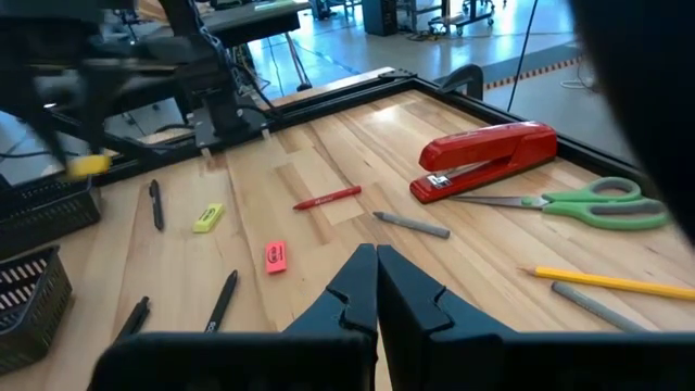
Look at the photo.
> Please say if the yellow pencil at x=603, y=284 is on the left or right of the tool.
right
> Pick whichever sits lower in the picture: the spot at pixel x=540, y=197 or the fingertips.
The fingertips
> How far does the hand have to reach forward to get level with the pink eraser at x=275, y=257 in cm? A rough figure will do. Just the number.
22
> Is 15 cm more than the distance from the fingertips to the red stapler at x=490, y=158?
No
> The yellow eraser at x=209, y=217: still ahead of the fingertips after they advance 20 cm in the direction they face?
Yes
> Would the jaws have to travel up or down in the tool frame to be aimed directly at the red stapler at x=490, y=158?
down
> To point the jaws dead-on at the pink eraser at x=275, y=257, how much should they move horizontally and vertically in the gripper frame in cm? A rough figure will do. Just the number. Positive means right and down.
(-8, 13)
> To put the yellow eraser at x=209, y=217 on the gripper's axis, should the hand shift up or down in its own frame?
down
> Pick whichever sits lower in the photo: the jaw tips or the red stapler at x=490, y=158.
The jaw tips
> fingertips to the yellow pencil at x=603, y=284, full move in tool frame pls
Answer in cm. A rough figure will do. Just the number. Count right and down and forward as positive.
(20, 11, 14)
